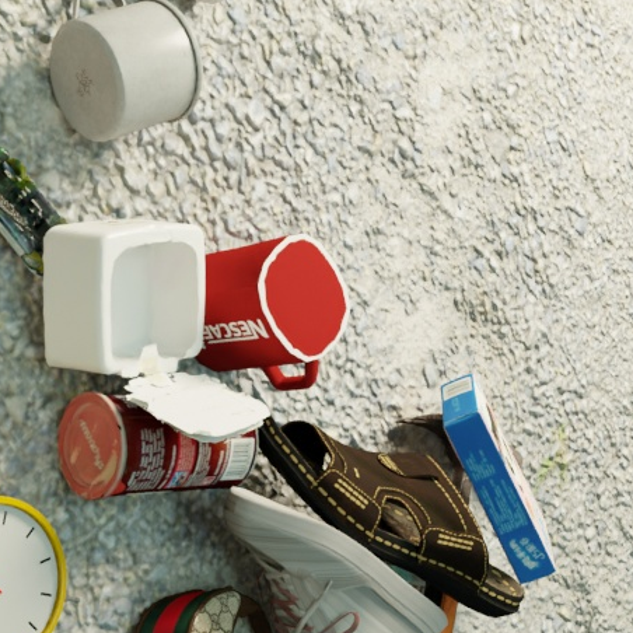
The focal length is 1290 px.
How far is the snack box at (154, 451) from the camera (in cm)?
87.3
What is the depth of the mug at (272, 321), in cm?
92.0
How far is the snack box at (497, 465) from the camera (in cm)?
102.9
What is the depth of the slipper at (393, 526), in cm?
95.7
